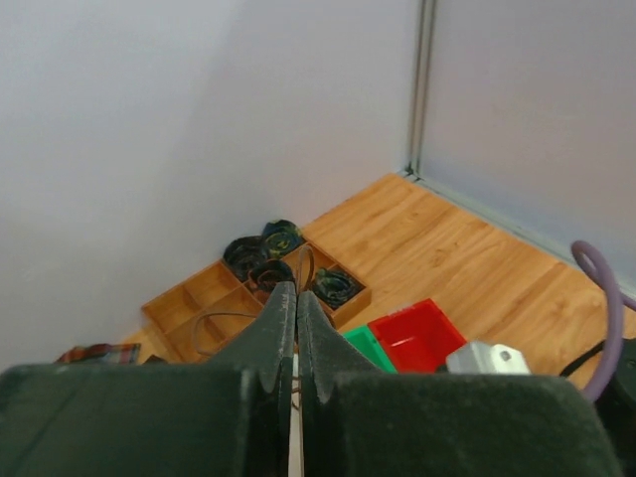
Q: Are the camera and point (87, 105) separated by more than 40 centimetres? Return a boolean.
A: true
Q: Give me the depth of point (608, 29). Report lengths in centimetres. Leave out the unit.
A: 69.0
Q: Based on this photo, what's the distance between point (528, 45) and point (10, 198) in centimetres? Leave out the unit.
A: 87.5
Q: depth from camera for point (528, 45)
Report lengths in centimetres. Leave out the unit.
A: 78.9
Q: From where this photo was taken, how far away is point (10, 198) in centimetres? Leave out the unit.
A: 54.8
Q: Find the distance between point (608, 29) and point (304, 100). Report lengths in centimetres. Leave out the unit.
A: 50.1
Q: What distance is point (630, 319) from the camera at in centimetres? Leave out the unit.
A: 75.5
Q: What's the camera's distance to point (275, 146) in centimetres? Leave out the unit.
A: 81.8
